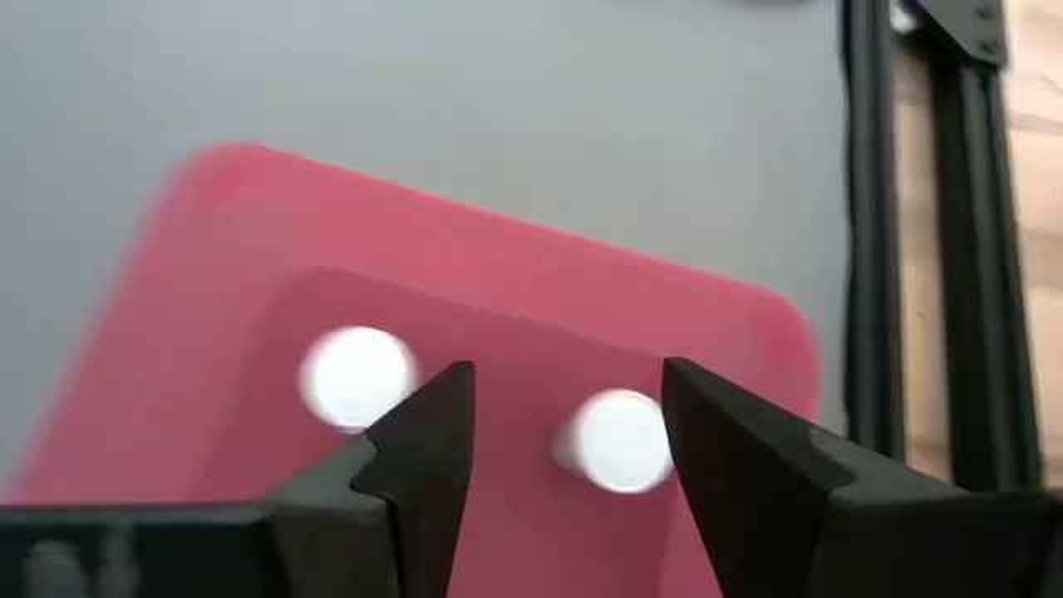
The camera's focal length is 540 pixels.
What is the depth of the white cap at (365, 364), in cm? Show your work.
Real size: about 2.7 cm
Edge pixels: (316, 414), (395, 335)
Size in the image = sqrt((395 - 316)^2 + (414 - 335)^2) = 112 px
Distance from the camera = focal length * real size / size in the image = 540 * 2.7 / 112 = 13.0 cm
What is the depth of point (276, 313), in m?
0.201
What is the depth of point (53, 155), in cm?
21.5
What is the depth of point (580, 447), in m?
0.134
